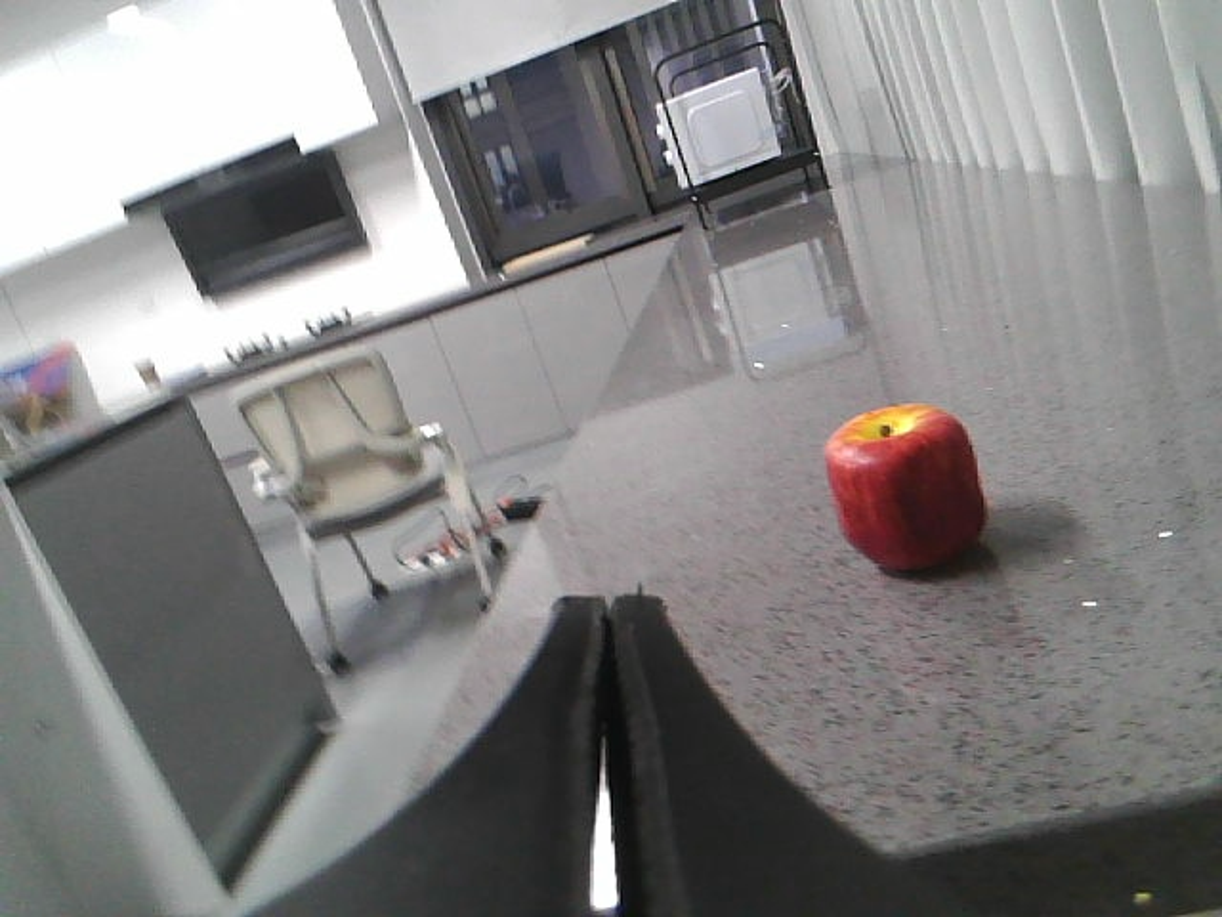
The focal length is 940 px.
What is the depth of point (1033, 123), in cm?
149.3
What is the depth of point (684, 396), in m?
0.900
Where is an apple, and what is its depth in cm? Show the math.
Position in the image: (902, 459)
Endpoints: (885, 407), (927, 566)
Apparent size = sqrt((927 - 885)**2 + (566 - 407)**2) = 164 px
Real size ~ 7.4 cm
Depth = focal length * real size / apparent size = 940 * 7.4 / 164 = 42.4 cm
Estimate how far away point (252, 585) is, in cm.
234.4
